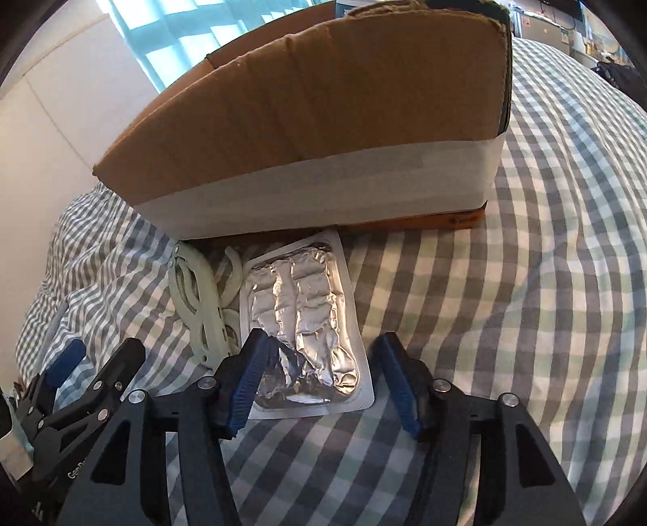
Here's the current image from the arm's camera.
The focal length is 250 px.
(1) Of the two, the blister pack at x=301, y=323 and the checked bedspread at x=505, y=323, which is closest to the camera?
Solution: The checked bedspread is in front.
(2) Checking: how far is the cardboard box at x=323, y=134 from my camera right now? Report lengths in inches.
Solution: The cardboard box at x=323, y=134 sits about 2.9in away.
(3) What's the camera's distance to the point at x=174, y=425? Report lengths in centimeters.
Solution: Looks like 6.1cm.
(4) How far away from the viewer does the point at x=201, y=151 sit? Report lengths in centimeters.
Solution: The depth is 8.3cm.
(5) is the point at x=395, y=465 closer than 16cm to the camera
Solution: yes
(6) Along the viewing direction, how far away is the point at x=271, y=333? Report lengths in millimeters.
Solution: The point at x=271, y=333 sits about 123mm away.
